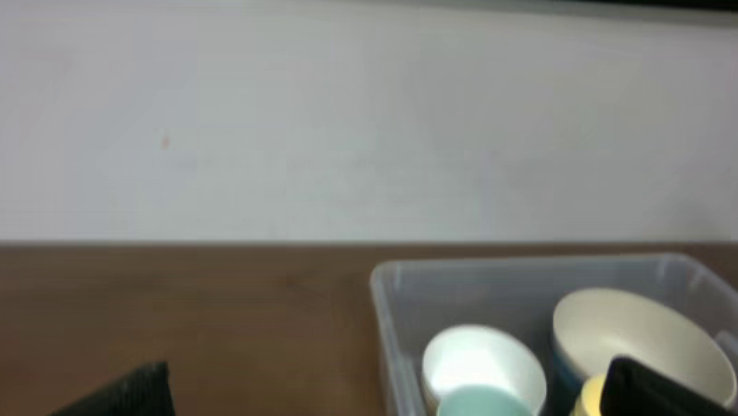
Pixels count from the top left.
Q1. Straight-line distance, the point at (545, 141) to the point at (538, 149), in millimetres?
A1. Roughly 16 mm.

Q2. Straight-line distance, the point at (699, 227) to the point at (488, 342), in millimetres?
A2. Roughly 601 mm.

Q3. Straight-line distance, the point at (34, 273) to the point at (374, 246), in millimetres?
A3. Roughly 488 mm.

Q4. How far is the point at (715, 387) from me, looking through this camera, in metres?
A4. Roughly 0.399 m.

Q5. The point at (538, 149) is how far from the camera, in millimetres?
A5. Roughly 697 mm.

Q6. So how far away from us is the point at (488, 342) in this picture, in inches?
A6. Roughly 18.4 in.

